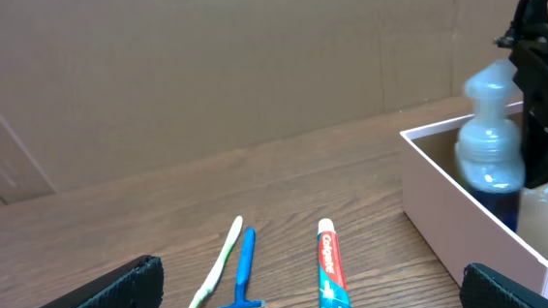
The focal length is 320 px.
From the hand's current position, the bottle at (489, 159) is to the right.
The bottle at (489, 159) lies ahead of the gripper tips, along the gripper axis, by 0.161 m.
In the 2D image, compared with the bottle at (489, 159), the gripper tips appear lower.
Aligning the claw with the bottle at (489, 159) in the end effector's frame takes 0.147 m to the right and 0.037 m down.
